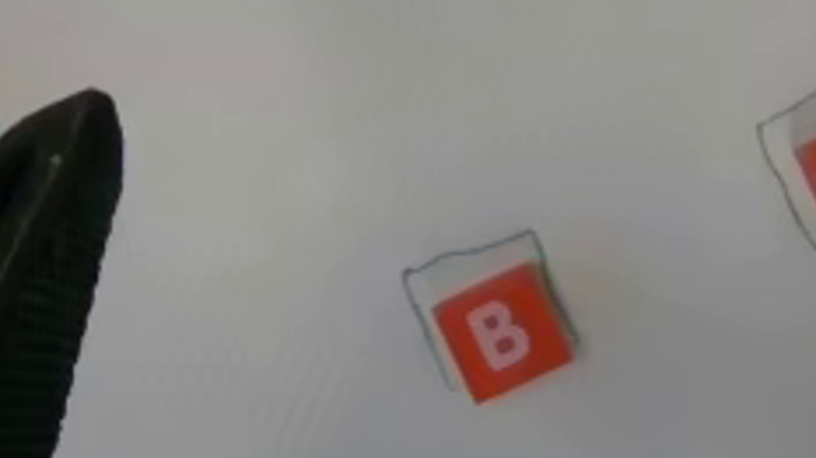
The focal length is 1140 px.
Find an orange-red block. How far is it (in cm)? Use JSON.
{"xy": [506, 333], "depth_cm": 30.8}
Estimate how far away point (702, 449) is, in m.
0.320
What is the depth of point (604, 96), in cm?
32.2
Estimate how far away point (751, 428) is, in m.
0.320
